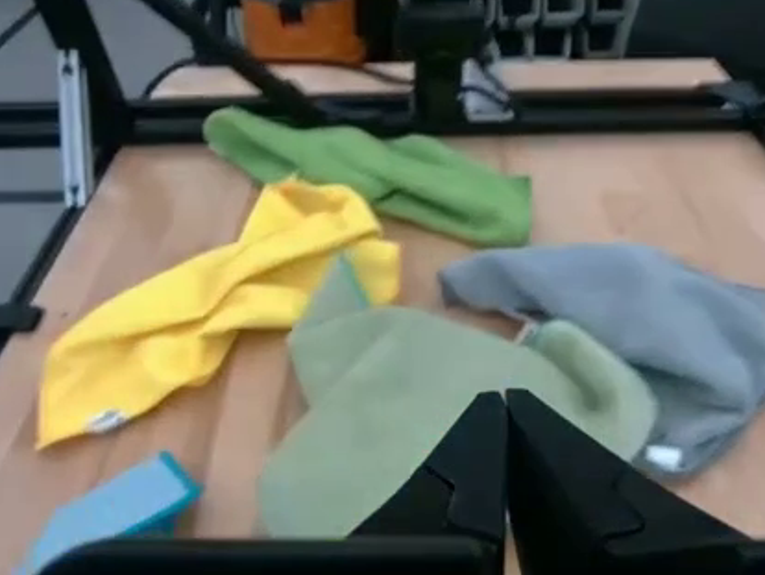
Query: On the screen, to get to the yellow towel at x=146, y=348, which vertical direction does the blue towel at x=133, y=505 need to take?
A) down
B) up
Result: B
Query: If the robot moves its gripper to the right, does the gripper move toward the yellow towel at x=146, y=348?
A) No
B) Yes
Result: A
Query: So, are my fingers currently right of the blue towel at x=133, y=505?
A) Yes
B) No
Result: A
